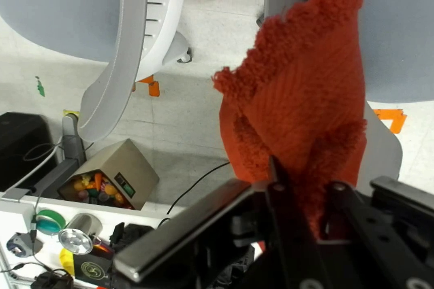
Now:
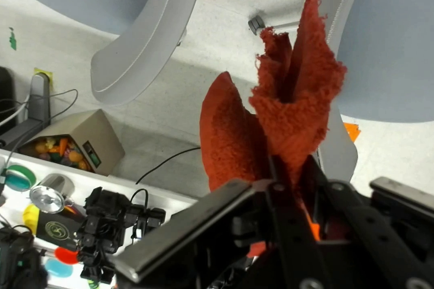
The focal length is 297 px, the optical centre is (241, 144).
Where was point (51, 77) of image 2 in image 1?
[79, 116]
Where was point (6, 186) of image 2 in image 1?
[39, 231]
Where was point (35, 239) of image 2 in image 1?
[75, 280]
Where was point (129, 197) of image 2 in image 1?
[156, 227]
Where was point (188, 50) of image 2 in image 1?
[201, 64]
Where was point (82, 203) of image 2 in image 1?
[109, 241]
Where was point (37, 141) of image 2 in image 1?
[73, 179]
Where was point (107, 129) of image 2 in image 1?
[137, 157]
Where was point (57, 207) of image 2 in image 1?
[85, 248]
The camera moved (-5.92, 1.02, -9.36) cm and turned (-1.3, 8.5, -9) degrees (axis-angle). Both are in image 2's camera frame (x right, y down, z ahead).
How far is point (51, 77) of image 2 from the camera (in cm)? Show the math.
In image 1: (79, 116)
Lens distortion: small
Corrected for the turn = (79, 116) rotated by (1.3, -8.5, 9) degrees = (24, 75)
Parallax in x = 24 - 51 = -27 px
Pixels from centre = 24 - 241 = -217 px
Depth = (focal length × move right - pixels from centre × move ahead) / parallax = (297 × (-5.92) - (-217) × (-9.36)) / (-27) = (-1758.24 - 2031.12) / (-27) = -3789.36 / (-27) = 140.3 cm
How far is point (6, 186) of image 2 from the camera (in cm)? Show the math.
In image 1: (39, 231)
Lens distortion: small
Corrected for the turn = (39, 231) rotated by (1.3, -8.5, 9) degrees = (-44, 194)
Parallax in x = -44 - 6 = -50 px
Pixels from centre = -44 - 241 = -285 px
Depth = (focal length × move right - pixels from centre × move ahead) / parallax = (297 × (-5.92) - (-285) × (-9.36)) / (-50) = (-1758.24 - 2667.6) / (-50) = -4425.84 / (-50) = 88.5 cm
